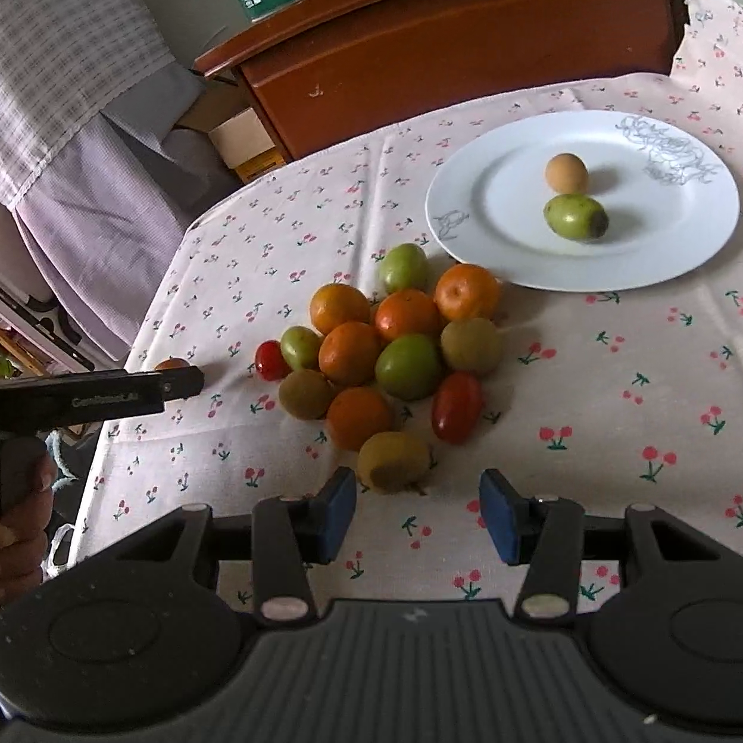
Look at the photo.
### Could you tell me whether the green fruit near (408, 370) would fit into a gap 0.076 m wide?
yes

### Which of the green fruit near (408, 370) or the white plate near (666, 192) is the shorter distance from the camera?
green fruit

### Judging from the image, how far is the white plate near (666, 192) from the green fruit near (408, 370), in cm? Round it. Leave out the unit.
20

